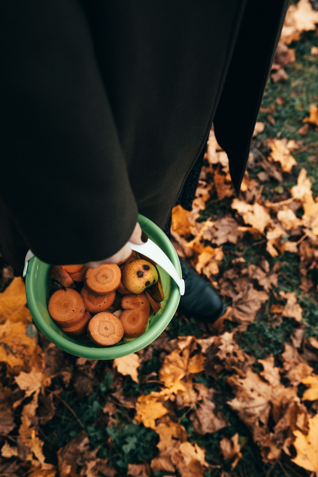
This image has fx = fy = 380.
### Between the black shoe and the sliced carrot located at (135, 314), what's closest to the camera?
the sliced carrot

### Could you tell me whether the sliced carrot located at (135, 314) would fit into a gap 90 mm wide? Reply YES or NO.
YES

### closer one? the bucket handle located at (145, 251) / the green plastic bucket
the bucket handle

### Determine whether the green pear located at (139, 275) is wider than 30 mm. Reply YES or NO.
YES

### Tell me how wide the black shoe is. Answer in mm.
86 mm

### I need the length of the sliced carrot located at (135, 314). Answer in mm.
64 mm

